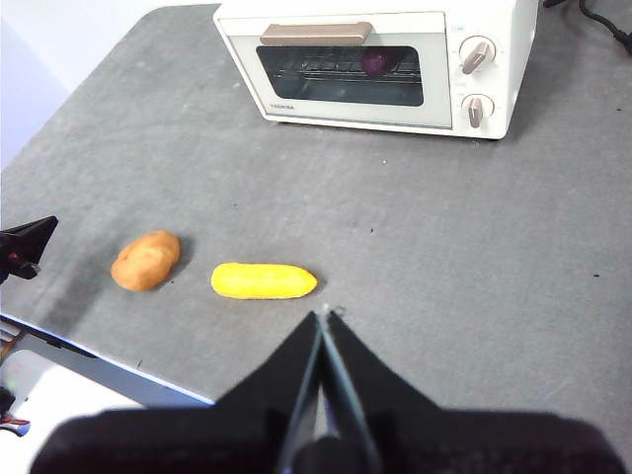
The physical width of the yellow corn cob comes out to 41mm.
The physical width of the rounded orange-brown vegetable at pixel (143, 266) comes out to 65mm.
Measured in 3D, the distance from the rounded orange-brown vegetable at pixel (143, 266) to the yellow corn cob at pixel (233, 280) is 131mm.
